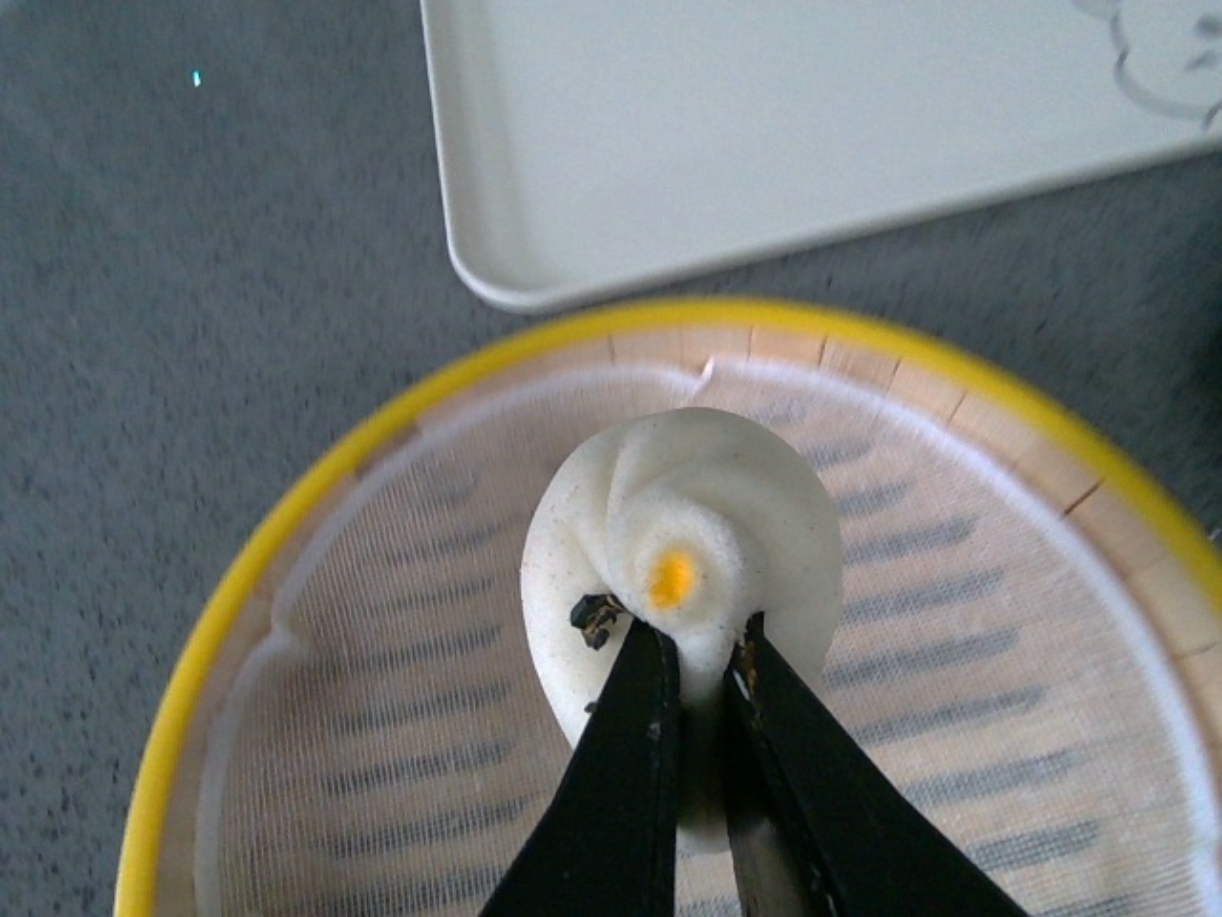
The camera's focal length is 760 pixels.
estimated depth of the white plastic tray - 30.5 centimetres
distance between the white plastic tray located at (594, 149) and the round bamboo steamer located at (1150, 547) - 24.1 centimetres
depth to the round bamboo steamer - 14.6 centimetres
